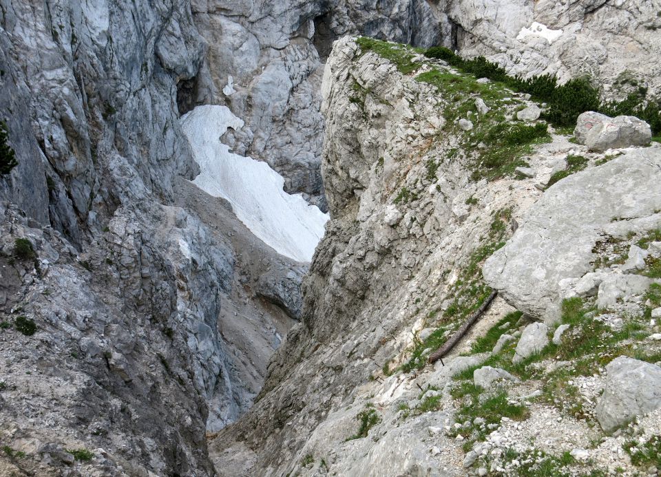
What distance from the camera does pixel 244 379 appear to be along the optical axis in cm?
4819

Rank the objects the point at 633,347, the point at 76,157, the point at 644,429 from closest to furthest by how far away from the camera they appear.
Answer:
the point at 644,429
the point at 633,347
the point at 76,157

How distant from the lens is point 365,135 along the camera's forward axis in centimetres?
2812

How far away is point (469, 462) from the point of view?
268 inches

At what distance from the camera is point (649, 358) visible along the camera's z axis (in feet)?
21.9

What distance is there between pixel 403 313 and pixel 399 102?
43.1 feet

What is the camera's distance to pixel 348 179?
30203mm

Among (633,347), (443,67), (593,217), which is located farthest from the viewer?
(443,67)

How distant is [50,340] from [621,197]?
15494mm

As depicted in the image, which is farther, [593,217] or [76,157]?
[76,157]

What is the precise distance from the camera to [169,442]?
16.4m

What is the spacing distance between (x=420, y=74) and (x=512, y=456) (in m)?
22.5

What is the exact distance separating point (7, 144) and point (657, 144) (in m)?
24.1

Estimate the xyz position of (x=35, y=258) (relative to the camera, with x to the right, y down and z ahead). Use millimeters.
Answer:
(-9593, 649, 15664)

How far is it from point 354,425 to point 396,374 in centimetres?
173

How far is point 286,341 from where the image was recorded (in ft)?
109

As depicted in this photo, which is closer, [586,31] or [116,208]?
[116,208]

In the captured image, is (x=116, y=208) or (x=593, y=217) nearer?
(x=593, y=217)

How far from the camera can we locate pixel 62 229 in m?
27.0

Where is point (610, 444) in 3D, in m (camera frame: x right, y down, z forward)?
(3.49, 2.57, 6.01)

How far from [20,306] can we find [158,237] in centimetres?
3141

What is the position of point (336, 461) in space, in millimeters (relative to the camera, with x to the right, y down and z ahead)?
(138, 5246, 11328)

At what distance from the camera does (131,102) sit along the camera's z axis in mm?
56344
